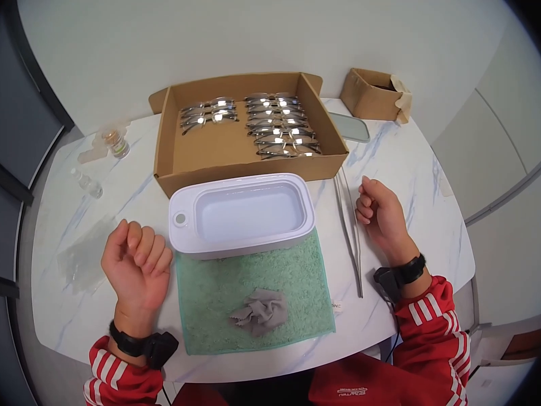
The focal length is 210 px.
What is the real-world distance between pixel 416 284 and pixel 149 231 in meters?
0.425

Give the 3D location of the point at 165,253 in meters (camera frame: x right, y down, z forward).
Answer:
(-0.138, 0.068, 0.245)

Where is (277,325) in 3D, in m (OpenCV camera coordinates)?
(0.014, 0.190, 0.283)

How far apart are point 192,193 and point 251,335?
0.782 ft

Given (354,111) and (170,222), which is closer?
(170,222)

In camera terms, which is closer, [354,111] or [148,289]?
[148,289]

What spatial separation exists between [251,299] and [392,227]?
0.835 feet

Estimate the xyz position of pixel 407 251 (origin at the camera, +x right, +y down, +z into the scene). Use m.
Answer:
(0.232, 0.080, 0.287)

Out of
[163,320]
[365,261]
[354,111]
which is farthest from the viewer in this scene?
[354,111]

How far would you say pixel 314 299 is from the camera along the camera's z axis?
0.309 metres

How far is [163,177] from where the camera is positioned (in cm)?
29.2

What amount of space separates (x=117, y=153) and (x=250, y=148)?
1.033 feet

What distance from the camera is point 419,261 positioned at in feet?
0.895

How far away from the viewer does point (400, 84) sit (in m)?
0.451

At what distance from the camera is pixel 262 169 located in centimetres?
32.6

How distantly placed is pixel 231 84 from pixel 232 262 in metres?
0.412

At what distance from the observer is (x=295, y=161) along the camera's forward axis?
1.088 ft

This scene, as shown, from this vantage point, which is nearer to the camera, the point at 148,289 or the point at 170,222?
the point at 148,289

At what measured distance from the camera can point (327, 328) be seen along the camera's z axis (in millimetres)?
289

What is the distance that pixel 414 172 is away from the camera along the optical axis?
44.5cm

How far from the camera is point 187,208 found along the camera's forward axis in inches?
11.12

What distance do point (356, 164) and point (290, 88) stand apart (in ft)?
0.877

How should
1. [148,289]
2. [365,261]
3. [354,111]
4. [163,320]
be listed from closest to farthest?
[148,289] → [163,320] → [365,261] → [354,111]
